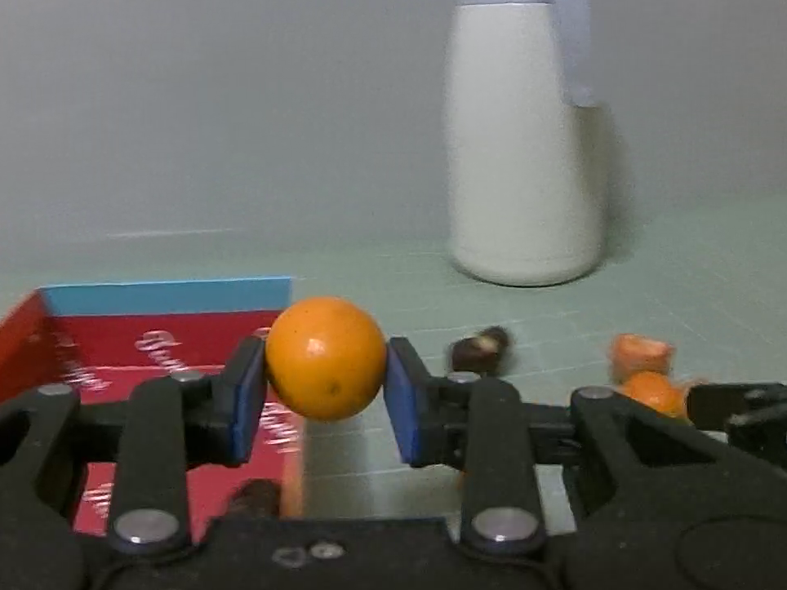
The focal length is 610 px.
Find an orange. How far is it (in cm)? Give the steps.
Location: (326, 352)
Opposite edges: (326, 297), (326, 420)
Size in pixels = 420 − 297 = 123 px
Physical size ≈ 3.0 cm
Distance = focal length × physical size / size in pixels = 610 × 3.0 / 123 = 14.9 cm
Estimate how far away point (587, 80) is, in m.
0.354
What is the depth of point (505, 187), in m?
0.426
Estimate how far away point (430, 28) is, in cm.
54.6
